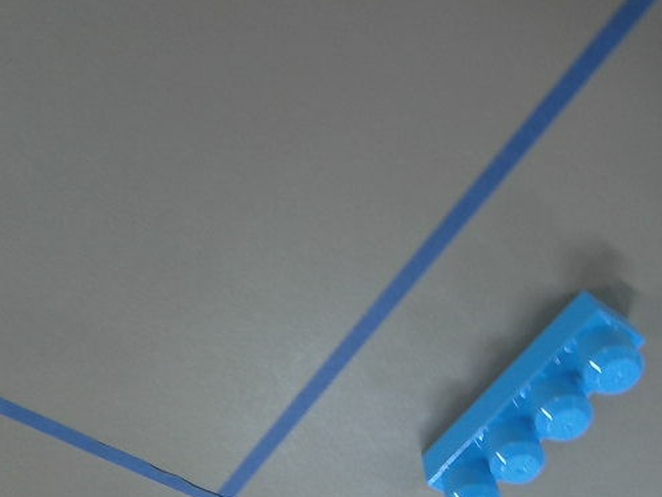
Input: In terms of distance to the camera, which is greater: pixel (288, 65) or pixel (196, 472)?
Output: pixel (196, 472)
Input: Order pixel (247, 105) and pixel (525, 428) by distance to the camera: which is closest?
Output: pixel (247, 105)
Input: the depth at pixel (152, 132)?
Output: roughly 25.6 cm
